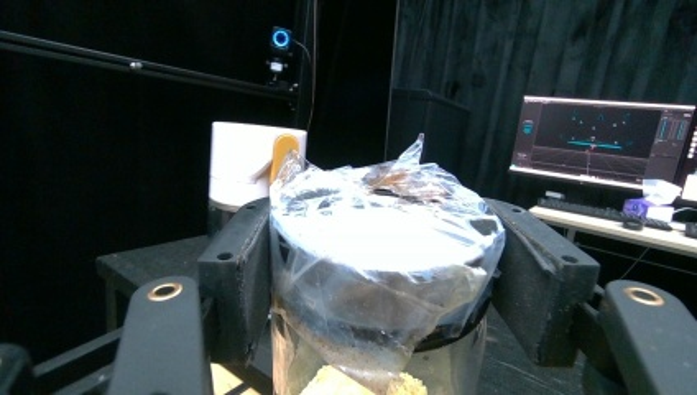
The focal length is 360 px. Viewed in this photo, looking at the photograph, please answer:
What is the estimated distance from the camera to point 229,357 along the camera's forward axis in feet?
0.232

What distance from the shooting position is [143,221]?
3.684 ft

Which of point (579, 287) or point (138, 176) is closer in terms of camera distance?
point (579, 287)

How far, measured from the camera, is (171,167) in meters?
1.157

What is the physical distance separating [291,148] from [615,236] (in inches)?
54.02

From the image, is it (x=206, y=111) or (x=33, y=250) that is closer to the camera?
(x=33, y=250)

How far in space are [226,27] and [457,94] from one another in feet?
4.507

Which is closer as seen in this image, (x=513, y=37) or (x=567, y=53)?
(x=567, y=53)

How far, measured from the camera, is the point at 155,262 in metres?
0.314

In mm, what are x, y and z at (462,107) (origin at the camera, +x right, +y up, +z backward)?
(608, 477, -1874)

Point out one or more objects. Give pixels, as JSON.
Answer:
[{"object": "plastic-covered glass jar", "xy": [382, 272]}]

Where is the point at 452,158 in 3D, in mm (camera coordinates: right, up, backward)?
(569, 214, -1923)

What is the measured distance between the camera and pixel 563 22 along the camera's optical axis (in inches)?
69.33

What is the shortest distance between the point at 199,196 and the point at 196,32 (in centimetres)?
54.6

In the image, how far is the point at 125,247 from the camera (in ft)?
3.608

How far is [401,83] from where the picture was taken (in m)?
2.285

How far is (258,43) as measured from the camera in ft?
4.445

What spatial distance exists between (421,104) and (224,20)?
0.826 meters
